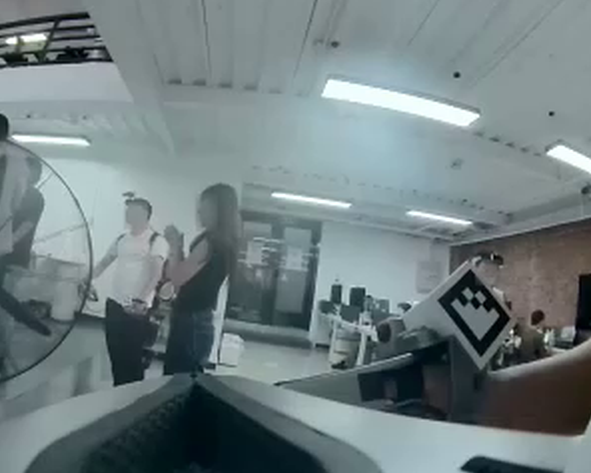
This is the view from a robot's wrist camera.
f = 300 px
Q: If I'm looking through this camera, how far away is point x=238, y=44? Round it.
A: 199 centimeters
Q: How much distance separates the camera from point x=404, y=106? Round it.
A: 214 centimeters
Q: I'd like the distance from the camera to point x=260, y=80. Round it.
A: 244 centimeters
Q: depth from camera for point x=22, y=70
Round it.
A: 198 centimeters
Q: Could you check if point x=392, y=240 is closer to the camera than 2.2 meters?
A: no
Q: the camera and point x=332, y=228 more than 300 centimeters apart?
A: yes
